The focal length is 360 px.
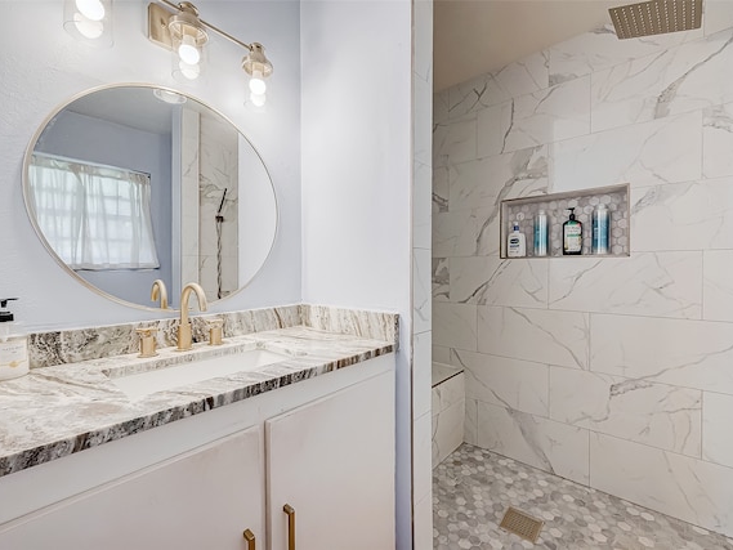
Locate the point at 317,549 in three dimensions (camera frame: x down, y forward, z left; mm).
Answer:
(723, 943, 127)

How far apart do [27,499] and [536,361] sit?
2.11 m

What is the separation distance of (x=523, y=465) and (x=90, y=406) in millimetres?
2182

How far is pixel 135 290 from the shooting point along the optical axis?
1.15 meters

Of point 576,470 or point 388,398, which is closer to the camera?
point 388,398

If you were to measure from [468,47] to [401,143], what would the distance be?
3.98ft

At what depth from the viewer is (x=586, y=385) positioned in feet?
6.09

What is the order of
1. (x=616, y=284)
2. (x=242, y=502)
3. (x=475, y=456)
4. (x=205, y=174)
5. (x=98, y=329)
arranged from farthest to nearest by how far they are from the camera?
(x=475, y=456)
(x=616, y=284)
(x=205, y=174)
(x=98, y=329)
(x=242, y=502)

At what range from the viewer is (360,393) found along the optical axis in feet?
3.53

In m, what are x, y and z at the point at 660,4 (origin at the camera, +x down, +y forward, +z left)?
(-1.03, 1.32, -1.12)

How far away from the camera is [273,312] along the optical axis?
147 cm

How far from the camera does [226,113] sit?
4.43 ft

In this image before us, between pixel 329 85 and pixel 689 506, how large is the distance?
2455 mm

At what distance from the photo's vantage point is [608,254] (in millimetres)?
1831

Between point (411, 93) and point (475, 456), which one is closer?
point (411, 93)

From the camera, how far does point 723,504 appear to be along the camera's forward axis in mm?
1494

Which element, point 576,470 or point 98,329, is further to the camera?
point 576,470

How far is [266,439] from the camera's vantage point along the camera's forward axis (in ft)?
2.74

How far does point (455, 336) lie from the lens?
2382 mm

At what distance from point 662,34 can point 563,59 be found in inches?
17.9

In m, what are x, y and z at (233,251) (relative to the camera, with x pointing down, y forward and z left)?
(-0.09, 1.39, 0.51)

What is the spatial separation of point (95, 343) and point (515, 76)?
2.42m

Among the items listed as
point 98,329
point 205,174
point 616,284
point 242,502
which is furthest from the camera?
point 616,284
